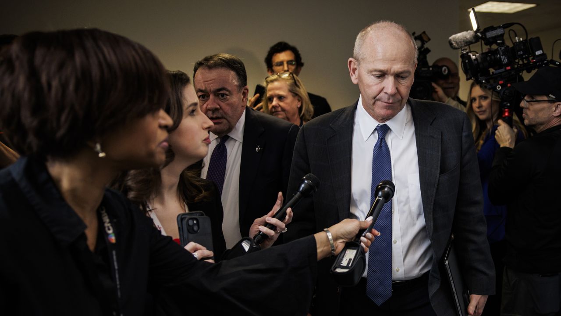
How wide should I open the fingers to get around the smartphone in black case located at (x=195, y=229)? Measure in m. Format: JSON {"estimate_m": 0.08}
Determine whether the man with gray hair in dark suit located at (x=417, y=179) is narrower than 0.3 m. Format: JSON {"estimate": false}
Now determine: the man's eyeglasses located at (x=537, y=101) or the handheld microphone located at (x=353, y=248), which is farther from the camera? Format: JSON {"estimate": "man's eyeglasses"}
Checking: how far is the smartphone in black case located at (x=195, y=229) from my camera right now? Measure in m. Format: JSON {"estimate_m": 1.57}
